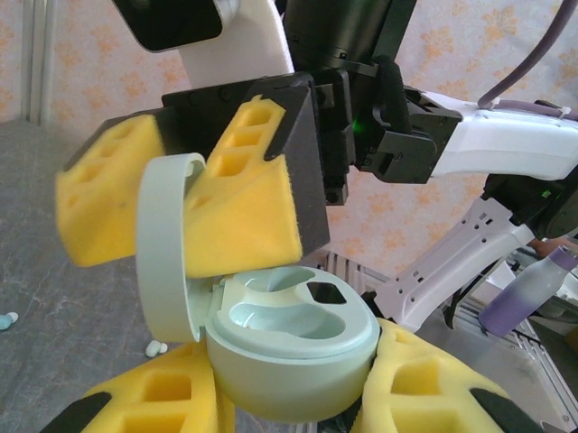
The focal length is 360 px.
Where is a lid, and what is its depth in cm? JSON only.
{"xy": [175, 301], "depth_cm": 7.1}
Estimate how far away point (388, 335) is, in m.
0.079
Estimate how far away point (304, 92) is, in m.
0.117
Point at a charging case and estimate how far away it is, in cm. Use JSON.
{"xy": [265, 361], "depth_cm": 6.4}
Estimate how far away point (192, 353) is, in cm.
7.9
